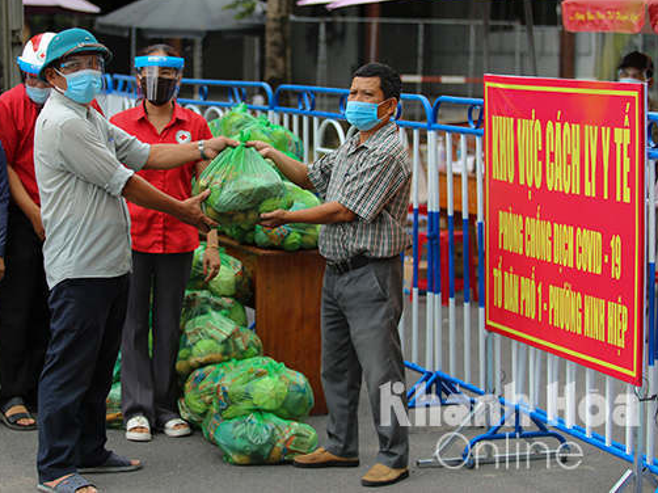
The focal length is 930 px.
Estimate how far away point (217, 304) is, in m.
5.281
